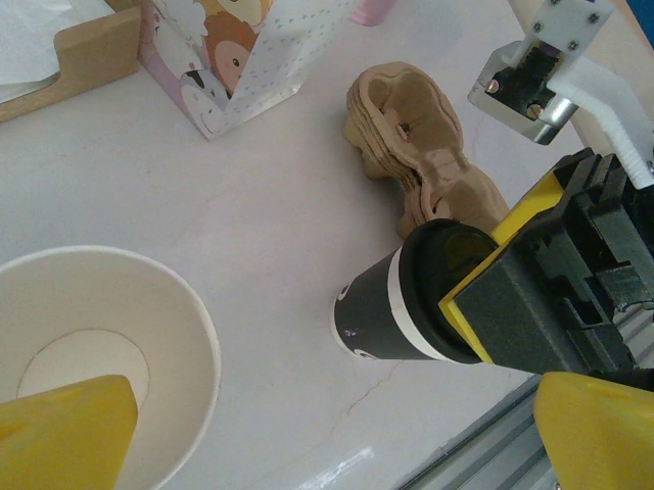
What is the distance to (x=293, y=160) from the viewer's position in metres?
0.357

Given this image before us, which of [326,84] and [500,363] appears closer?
[500,363]

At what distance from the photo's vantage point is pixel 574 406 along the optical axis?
0.080 meters

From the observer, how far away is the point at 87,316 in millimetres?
202

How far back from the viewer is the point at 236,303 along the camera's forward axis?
0.289m

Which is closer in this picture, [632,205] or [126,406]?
[126,406]

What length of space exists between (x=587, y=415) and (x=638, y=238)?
0.274ft

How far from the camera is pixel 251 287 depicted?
0.979 feet

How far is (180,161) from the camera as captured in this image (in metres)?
0.304

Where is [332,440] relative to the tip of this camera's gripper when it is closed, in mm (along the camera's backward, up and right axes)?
(-196, -107, 2)

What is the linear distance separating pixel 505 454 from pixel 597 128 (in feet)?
1.899

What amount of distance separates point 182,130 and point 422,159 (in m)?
0.201

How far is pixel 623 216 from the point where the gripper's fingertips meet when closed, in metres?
0.112

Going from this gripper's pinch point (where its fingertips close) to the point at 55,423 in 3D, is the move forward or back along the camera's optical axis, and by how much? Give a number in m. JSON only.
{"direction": "back", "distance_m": 0.024}

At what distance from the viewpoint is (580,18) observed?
0.137 metres

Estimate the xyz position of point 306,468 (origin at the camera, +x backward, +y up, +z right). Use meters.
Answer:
(-0.274, -0.154, -0.015)

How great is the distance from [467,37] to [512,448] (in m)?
0.546

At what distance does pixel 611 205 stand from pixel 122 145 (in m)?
0.293

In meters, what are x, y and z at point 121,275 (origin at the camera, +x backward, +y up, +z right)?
(-0.159, -0.012, -0.082)

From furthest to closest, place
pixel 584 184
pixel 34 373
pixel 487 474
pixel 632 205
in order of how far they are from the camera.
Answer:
pixel 487 474
pixel 34 373
pixel 584 184
pixel 632 205

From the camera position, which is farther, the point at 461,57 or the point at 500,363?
the point at 461,57

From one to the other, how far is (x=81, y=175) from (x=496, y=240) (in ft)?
0.900

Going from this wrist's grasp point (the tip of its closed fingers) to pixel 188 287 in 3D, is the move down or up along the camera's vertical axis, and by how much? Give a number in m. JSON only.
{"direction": "up", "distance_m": 0.019}

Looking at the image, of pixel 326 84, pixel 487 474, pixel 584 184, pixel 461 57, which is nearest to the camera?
pixel 584 184

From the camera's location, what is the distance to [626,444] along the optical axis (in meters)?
0.066

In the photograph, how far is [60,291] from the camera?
16.0 cm

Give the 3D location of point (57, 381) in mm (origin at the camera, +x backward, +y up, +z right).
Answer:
(-211, -73, -143)
